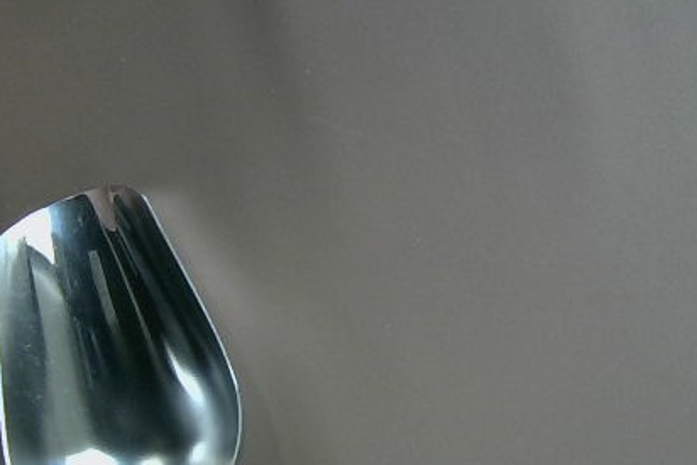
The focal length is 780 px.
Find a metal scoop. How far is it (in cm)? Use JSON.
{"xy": [119, 377], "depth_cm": 33.0}
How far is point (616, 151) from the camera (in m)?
0.347
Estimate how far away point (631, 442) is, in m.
0.355
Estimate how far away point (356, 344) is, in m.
0.353
